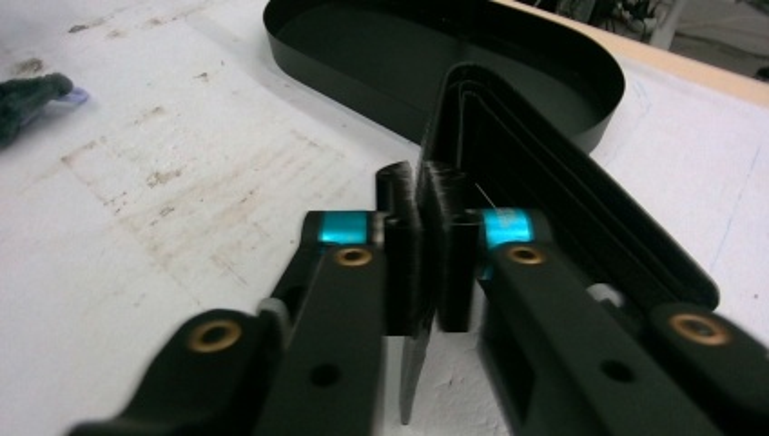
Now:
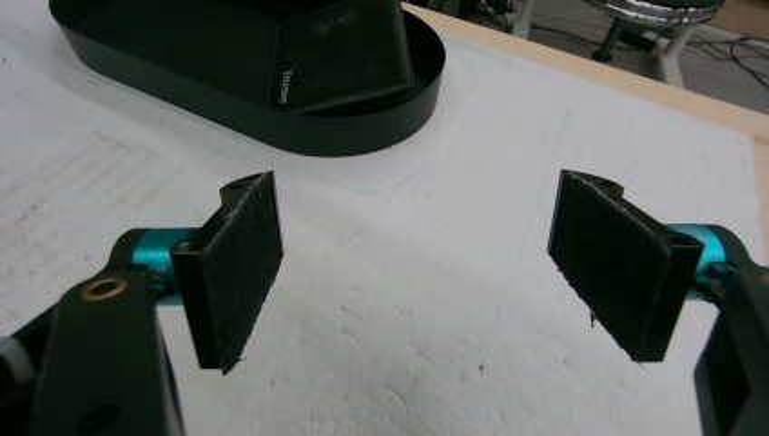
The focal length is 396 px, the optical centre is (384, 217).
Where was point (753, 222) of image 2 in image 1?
out of view
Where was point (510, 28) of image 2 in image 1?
[648, 35]
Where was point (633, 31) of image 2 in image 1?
out of view
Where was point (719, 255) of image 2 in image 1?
on the gripper
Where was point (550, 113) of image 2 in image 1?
[735, 150]
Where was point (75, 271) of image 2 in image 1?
[284, 251]
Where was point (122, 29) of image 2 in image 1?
[309, 39]
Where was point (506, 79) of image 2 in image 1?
[682, 108]
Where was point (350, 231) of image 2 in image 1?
hidden
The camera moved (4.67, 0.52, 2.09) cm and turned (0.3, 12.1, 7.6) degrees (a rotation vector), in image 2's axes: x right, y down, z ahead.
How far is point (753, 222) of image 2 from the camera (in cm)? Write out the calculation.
Same point in image 1: out of view, so can't triangulate
Depth ≈ 22.9 cm
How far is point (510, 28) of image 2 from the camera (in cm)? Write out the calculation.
Same point in image 1: (648, 35)
Lens distortion: small
Without the rotation = (648, 35) rotated by (-0.3, -12.1, -7.6) degrees = (518, 31)
Parallax in x = 518 − 510 = 8 px, too small to triangulate
Depth ≈ 167.2 cm
